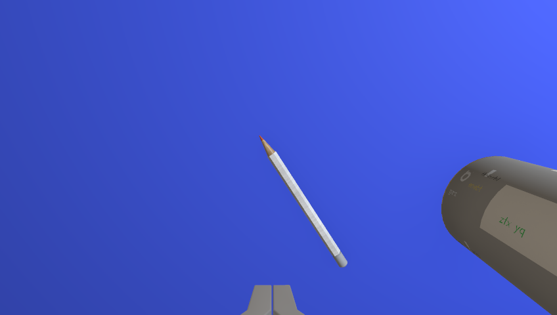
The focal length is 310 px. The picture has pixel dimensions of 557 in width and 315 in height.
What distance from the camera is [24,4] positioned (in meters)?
0.206

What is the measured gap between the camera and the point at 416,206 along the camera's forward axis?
23.8 centimetres

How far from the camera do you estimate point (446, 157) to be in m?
0.231

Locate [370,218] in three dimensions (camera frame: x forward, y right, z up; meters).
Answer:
(0.239, 0.072, -0.048)

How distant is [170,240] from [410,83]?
0.215m

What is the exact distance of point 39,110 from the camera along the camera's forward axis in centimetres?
22.0

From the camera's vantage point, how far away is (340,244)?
24.3 centimetres

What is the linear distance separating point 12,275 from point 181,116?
0.188m

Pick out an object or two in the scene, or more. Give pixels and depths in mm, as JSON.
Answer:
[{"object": "can", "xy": [508, 222], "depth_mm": 169}, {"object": "pencil", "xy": [304, 204], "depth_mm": 229}]

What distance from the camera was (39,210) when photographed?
0.767 feet

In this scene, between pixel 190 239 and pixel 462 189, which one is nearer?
pixel 462 189

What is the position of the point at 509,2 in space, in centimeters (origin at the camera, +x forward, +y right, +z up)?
(21.1, 15.8, 10.6)

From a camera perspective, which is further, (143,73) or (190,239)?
(190,239)

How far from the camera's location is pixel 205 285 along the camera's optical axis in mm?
248

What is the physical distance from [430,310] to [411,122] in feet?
0.520

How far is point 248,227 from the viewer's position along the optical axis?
0.239m

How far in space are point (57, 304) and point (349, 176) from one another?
10.03 inches
